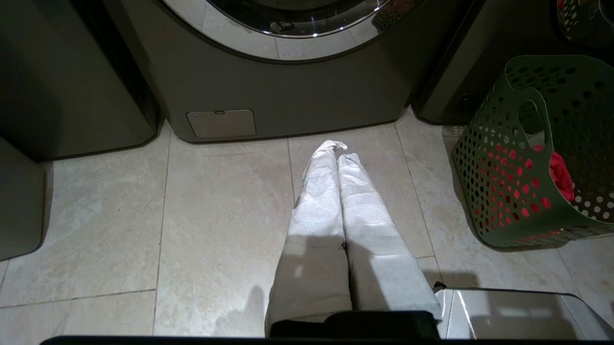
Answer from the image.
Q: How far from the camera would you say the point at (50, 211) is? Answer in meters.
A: 0.788 m
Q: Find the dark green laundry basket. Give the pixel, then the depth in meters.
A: (537, 154), 0.570 m
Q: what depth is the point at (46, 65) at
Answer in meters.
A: 0.592 m
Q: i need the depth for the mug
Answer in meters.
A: I can't tell, because I don't see any mug.
